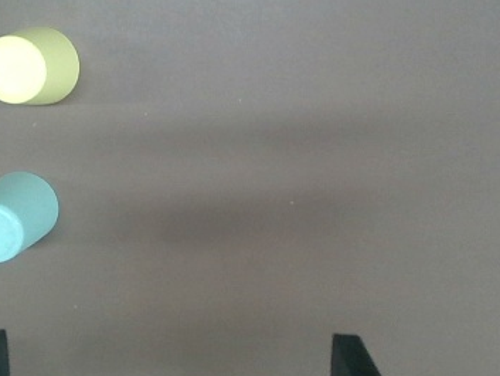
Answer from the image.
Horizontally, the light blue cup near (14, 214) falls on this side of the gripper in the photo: left
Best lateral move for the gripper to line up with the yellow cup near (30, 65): left.
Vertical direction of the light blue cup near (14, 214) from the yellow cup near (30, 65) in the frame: down
